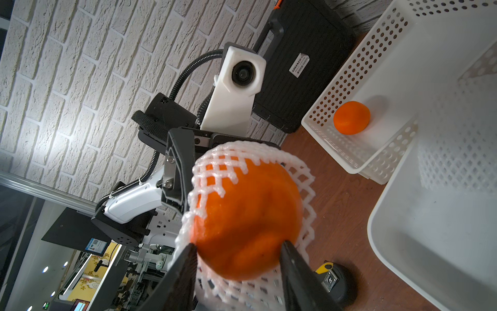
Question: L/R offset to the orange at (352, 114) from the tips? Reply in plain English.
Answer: Relative to the jaws, the side-to-side position of the orange at (352, 114) is 25.6 cm right.

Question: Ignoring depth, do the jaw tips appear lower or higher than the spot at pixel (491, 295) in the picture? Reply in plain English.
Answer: In the picture, the jaw tips appear higher than the spot at pixel (491, 295).

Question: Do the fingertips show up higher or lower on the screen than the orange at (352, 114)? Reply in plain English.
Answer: The fingertips are lower in the image.

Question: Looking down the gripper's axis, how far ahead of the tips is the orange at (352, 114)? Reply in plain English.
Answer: The axial distance from the jaws to the orange at (352, 114) is 33.3 cm.

